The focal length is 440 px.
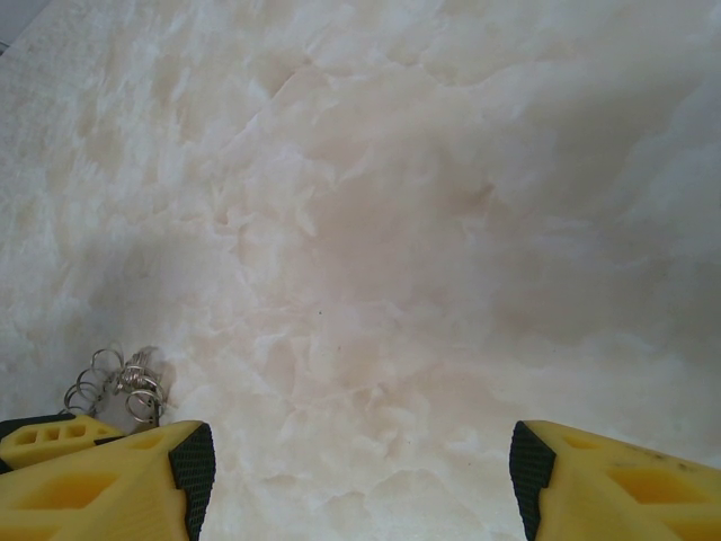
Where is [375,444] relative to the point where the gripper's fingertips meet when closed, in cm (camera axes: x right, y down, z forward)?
(0.5, 3.2, 8.1)

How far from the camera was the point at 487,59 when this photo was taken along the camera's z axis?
0.17 meters

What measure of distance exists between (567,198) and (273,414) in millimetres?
157

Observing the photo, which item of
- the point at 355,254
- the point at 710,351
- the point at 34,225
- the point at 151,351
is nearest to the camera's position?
the point at 710,351

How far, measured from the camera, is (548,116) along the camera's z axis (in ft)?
0.50

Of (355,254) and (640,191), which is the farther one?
(355,254)

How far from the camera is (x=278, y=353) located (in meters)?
0.21

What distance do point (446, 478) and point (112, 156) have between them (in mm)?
353

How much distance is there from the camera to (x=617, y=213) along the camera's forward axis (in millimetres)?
136

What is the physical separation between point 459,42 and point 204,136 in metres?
0.17

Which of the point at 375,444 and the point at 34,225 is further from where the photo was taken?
the point at 34,225

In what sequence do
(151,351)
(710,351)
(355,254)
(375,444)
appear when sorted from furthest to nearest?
(151,351)
(355,254)
(375,444)
(710,351)

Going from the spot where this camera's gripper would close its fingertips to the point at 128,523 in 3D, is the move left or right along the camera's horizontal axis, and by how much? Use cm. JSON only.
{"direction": "left", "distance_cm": 3.4}

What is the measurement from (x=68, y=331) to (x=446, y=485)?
34.1 cm

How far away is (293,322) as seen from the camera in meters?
0.21

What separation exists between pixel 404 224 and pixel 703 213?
98 mm

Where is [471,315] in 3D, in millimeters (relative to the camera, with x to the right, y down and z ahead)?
(40, 14, 159)

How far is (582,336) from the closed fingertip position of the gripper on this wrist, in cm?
8.3

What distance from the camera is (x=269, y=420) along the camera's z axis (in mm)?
211

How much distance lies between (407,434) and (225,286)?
0.434 feet

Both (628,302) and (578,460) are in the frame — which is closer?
(578,460)

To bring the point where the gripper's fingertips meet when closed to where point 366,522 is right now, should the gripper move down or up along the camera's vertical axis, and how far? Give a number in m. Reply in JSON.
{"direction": "down", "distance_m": 0.061}

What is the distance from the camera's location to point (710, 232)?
0.400 ft

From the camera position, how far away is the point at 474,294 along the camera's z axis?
0.524 feet

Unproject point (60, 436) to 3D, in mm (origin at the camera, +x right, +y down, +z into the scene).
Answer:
(-172, 92, 250)

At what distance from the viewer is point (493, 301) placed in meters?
0.15

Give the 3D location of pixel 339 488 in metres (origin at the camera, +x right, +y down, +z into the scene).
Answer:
(-0.009, 0.088, 0.182)
